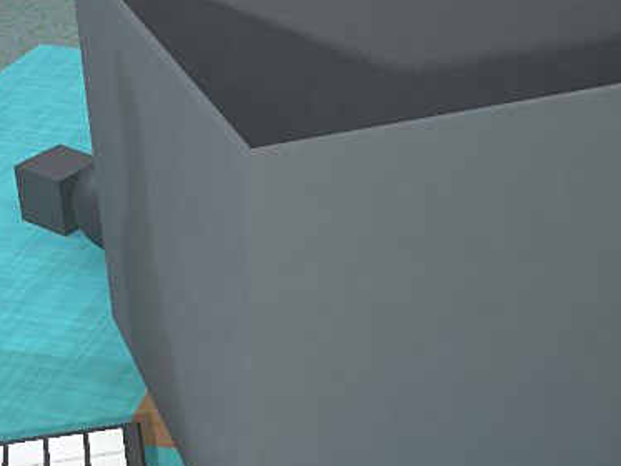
> quick q: the spot at pixel (425,400) farther from cam than the spot at pixel (84,252)?
no
> I want to know how far the cube seen at (50,188) is from the camera.
760 millimetres
> Looking at this photo, what's the depth of the spot at pixel (328,428)?
439 millimetres
> I want the one farther from the camera, the spot at pixel (340,110) or the spot at pixel (518,320).
the spot at pixel (340,110)
> From where the camera is, is the spot at pixel (508,190) the more distant one compared to the spot at pixel (297,70)?
no
